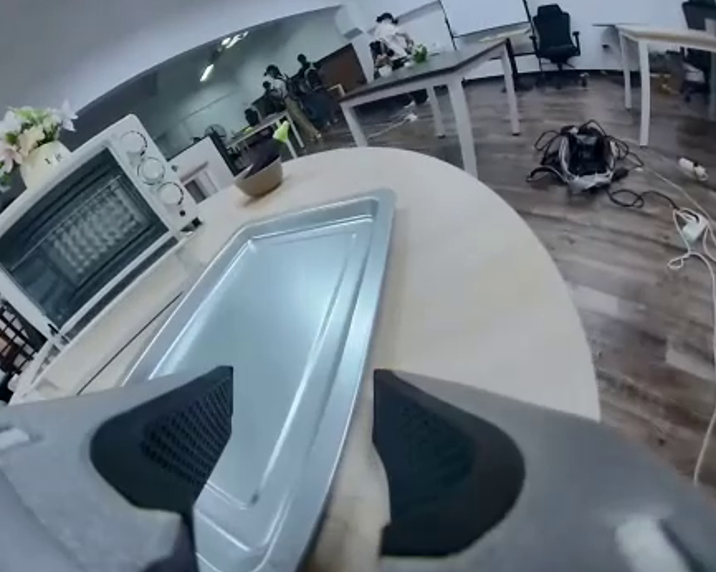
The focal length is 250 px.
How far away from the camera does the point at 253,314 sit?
206mm

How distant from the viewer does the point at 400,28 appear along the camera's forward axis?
2586mm

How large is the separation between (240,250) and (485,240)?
271 mm

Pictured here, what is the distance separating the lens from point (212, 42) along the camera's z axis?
76.21 inches

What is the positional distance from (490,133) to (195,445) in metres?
2.516

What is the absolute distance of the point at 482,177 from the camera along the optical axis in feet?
4.877

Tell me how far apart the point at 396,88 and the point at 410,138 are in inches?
58.80

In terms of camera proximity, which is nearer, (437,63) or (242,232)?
(242,232)

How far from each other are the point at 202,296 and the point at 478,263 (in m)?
0.265

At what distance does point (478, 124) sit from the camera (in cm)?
202.0

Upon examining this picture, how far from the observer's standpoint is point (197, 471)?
0.065 meters

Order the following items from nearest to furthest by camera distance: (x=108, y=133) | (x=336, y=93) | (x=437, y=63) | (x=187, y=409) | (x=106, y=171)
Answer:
(x=187, y=409), (x=108, y=133), (x=106, y=171), (x=437, y=63), (x=336, y=93)

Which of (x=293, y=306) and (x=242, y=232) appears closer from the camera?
(x=293, y=306)

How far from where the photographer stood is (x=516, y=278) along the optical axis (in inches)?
5.89

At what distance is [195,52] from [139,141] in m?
3.540

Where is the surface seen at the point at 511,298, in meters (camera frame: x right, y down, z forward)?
(0.090, 0.009, 0.142)

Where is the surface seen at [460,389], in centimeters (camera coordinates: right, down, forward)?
(3.3, 3.3, 7.8)

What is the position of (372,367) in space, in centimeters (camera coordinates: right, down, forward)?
(0.9, 4.6, 14.1)

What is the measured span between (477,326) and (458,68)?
49.44 inches

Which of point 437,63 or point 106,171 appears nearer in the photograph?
point 106,171

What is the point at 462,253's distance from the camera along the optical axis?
0.587 ft

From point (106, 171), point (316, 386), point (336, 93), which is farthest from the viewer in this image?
point (336, 93)

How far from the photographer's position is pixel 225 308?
0.225 metres
